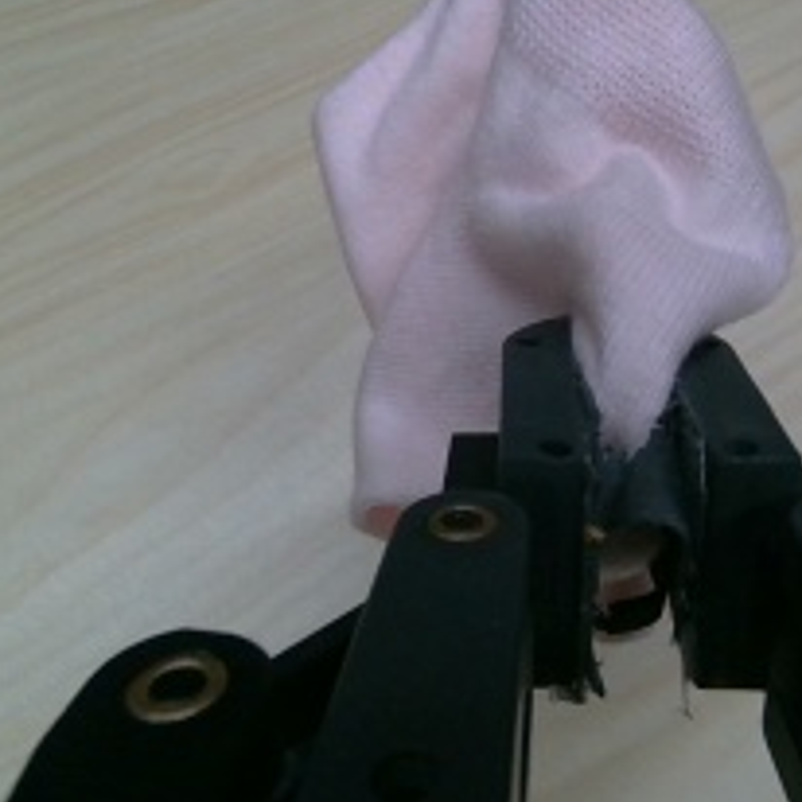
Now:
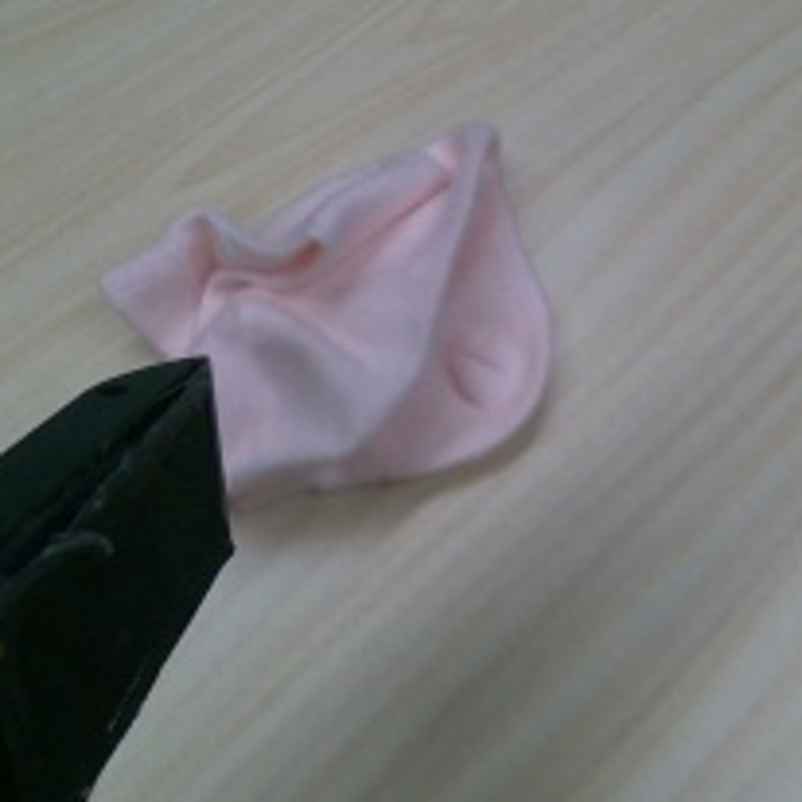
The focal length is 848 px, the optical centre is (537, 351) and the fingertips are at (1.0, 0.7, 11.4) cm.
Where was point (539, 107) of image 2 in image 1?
[738, 36]
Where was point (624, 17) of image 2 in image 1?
out of view
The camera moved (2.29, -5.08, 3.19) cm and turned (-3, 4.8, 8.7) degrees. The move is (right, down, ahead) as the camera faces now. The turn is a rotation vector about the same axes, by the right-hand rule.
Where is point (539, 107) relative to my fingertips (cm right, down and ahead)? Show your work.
Match in image 1: (738, 36)
Lens distortion: small
Without the rotation = (738, 36) rotated by (3, -4.8, -8.7) degrees = (615, -32)
Parallax in y = -32 - 107 = -139 px
Pixels from centre = -32 - 351 = -383 px
Depth = (focal length × move down - pixels from centre × move ahead) / parallax = (848 × (-5.08) - (-383) × 3.19) / (-139) = (-4307.84 - (-1221.77)) / (-139) = -3086.07 / (-139) = 22.2 cm
Right of the camera = (x - centre x) × depth / focal length = (539 - 537) × 22.2 / 848 = 0.1 cm
Down from the camera = (y - centre y) × depth / focal length = (107 - 351) × 22.2 / 848 = -6.4 cm
Offset = (right, down, depth) - fingertips = (0.1, -6.4, 22.2) - (1.0, 0.7, 11.4) = (-0.9, -7.1, 10.8) cm
If I closed now, would that point be between the fingertips? no
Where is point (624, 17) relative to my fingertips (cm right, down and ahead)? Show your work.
Match in image 1: out of view, so can't triangulate
Estimated depth ≈ 23.8 cm
Right of the camera = (x - centre x) × depth / focal length = (624 - 537) × 23.8 / 848 = 2.4 cm
Down from the camera = (y - centre y) × depth / focal length = (17 - 351) × 23.8 / 848 = -9.4 cm
Offset = (right, down, depth) - fingertips = (2.4, -9.4, 23.8) - (1.0, 0.7, 11.4) = (1.4, -10.1, 12.4) cm
If I closed now, would that point be between the fingertips? no
